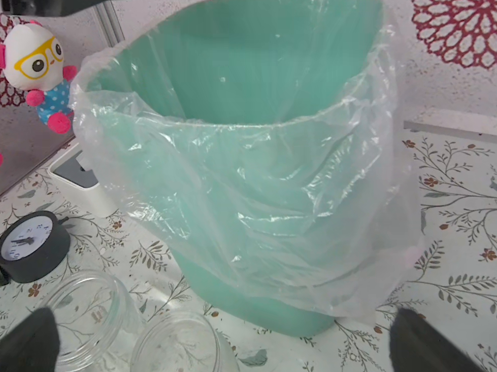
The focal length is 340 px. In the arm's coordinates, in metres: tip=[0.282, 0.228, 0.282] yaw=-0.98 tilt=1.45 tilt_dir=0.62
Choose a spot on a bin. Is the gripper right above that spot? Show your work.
Bin: pixel (242, 208)
Going straight down, the gripper lands: below the picture
Gap right in the picture: about -0.002 m
Gap up in the picture: about 0.093 m
Picture right, in the arm's axes = (cos(yaw), sin(yaw)) = (cos(-0.98), sin(-0.98)) = (0.557, -0.830)
Picture up, in the arm's axes = (-sin(yaw), cos(yaw)) = (0.830, 0.557)
Move = gap right * picture right + gap up * picture up = -0.002 * (0.557, -0.830) + 0.093 * (0.830, 0.557) = (0.076, 0.053) m
Target = tip + move = (0.282, 0.228) + (0.076, 0.053) = (0.358, 0.281) m
Distance to move = sqrt(0.076^2 + 0.053^2) = 0.093 m
Lined up (within 0.02 m)? 0.093 >= 0.02, so no
